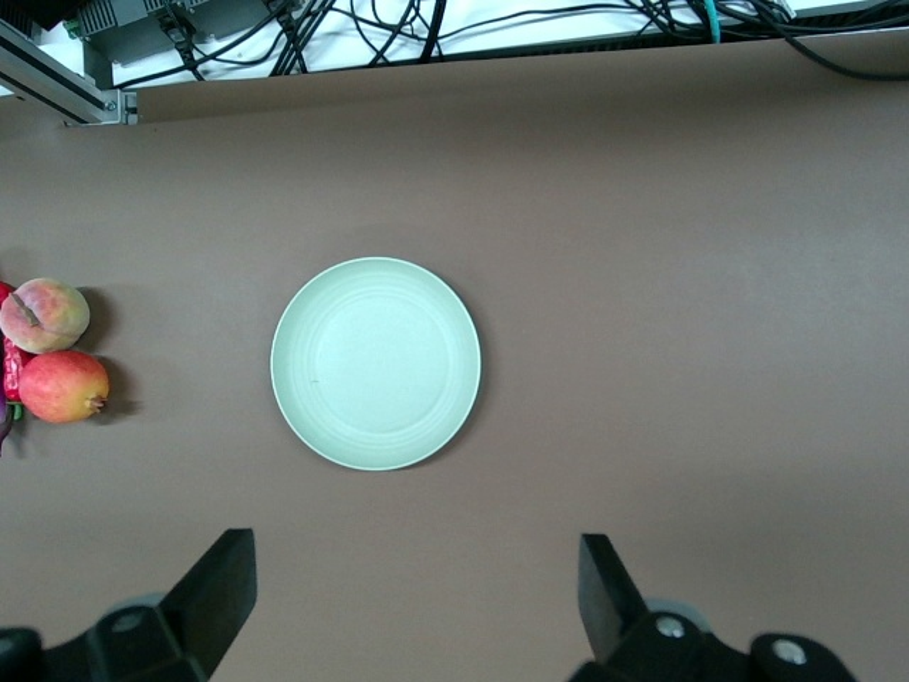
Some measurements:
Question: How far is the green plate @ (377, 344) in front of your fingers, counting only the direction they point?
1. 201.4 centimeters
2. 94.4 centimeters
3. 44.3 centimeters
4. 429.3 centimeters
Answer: 3.

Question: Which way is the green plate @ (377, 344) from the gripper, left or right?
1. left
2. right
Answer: 1.

